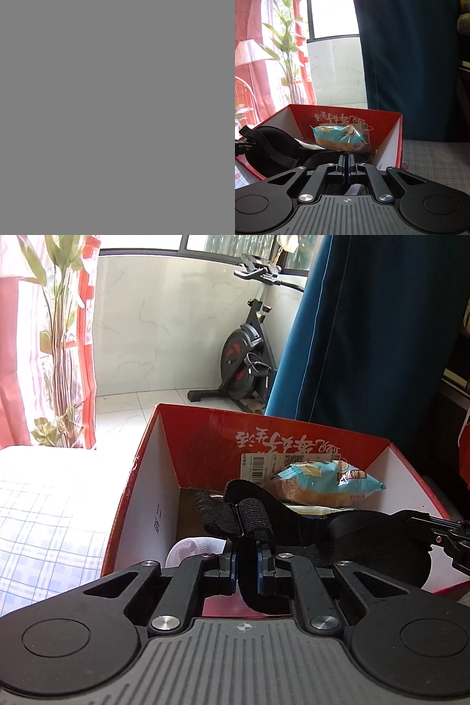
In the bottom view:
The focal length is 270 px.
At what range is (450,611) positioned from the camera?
1.92 inches

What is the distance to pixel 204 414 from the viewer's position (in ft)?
0.952

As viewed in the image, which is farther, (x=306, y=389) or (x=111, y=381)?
(x=111, y=381)

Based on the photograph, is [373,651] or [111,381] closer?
[373,651]

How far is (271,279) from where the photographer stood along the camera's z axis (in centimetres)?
125.3

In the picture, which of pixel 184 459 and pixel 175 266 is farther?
pixel 175 266

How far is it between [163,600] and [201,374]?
203.5 centimetres

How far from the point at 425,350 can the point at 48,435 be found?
0.822 meters

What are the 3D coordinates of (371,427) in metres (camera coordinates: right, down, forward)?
(0.248, -0.079, 0.446)

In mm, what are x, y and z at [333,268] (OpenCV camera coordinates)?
(136, -289, 287)

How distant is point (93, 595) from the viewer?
0.230 ft

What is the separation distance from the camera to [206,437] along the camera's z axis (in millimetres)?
305

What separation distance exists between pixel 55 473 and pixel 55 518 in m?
0.098

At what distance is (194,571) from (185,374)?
6.537ft

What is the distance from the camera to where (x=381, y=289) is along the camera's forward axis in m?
0.295

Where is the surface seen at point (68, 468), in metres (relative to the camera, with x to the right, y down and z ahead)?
(-0.257, -0.004, 0.361)

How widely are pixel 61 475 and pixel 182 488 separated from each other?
19.4cm

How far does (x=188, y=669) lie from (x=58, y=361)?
74.1 cm

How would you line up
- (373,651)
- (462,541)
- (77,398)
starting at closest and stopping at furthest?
(373,651)
(462,541)
(77,398)

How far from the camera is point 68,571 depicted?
23.3 centimetres

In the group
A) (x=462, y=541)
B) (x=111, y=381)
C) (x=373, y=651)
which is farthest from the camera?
(x=111, y=381)

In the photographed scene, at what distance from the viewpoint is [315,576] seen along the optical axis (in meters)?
0.082

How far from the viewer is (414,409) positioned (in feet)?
1.334
